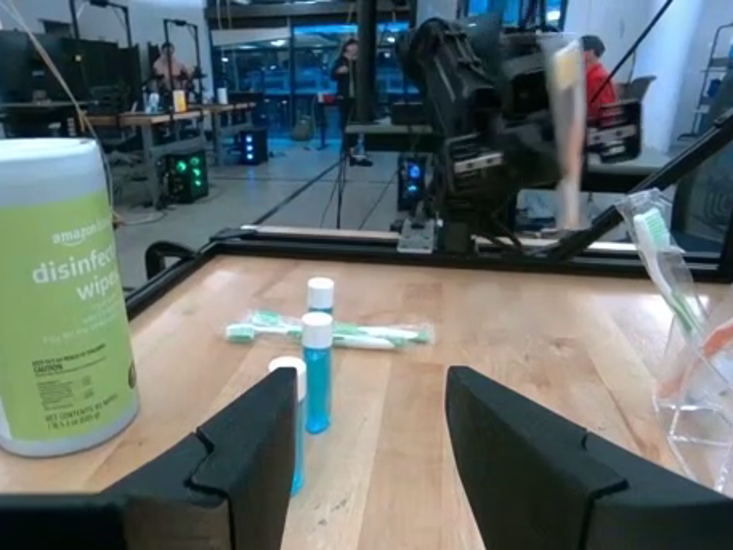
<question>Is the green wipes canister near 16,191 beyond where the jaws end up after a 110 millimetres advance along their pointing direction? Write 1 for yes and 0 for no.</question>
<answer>1</answer>
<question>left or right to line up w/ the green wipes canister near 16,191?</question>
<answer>Left.</answer>
